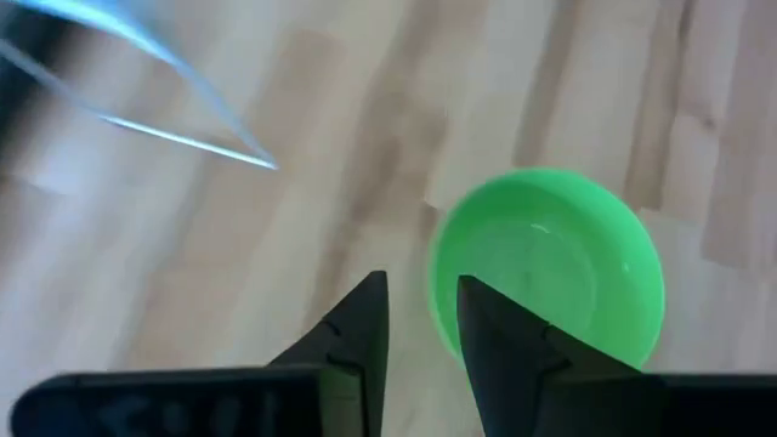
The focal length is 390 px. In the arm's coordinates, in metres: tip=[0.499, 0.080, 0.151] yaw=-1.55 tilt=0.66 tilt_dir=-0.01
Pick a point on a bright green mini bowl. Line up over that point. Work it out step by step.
Bright green mini bowl: at (540, 234)
Where the gripper would land: (405, 321)
Offset right in the image ≈ 0.084 m
Offset up in the image ≈ 0.051 m
Image right, in the arm's axes = (cos(yaw), sin(yaw)) = (cos(-1.55), sin(-1.55)) = (0.021, -1.000)
Image up, in the arm's axes = (-sin(yaw), cos(yaw)) = (1.000, 0.021)
Move = offset right * image right + offset up * image up = 0.084 * (0.021, -1.000) + 0.051 * (1.000, 0.021) = (0.053, -0.083) m
Goal = tip + move = (0.499, 0.080) + (0.053, -0.083) = (0.552, -0.003) m
Length of the move = sqrt(0.053^2 + (-0.083)^2) = 0.098 m
Lined up to begin with (within 0.02 m)? 0.098 >= 0.02, so no
